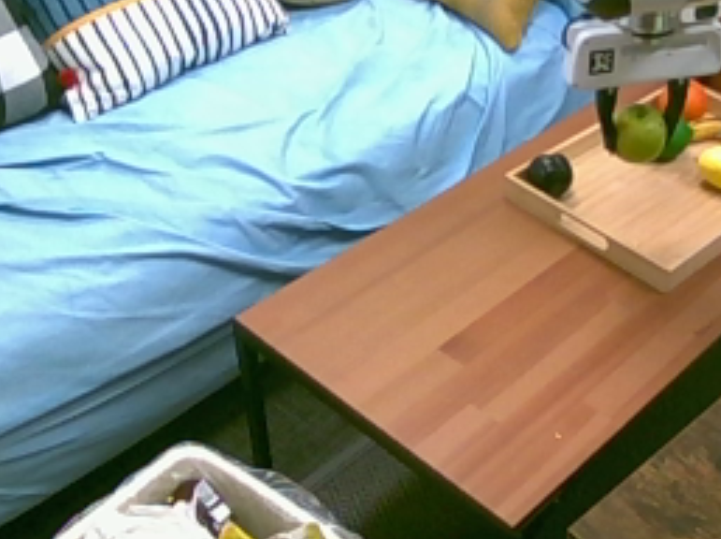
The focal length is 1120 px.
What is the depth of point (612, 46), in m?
1.320
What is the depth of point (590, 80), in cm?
133.6
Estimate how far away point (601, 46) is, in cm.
131.6
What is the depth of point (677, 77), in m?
1.363
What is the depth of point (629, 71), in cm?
134.2
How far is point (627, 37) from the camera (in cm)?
131.8
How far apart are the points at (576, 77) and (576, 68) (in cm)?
1.1
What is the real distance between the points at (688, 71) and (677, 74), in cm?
1.5
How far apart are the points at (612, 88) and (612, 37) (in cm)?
7.1
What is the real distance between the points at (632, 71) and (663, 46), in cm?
4.7
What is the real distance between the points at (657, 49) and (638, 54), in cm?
2.5
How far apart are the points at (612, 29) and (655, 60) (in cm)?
6.9
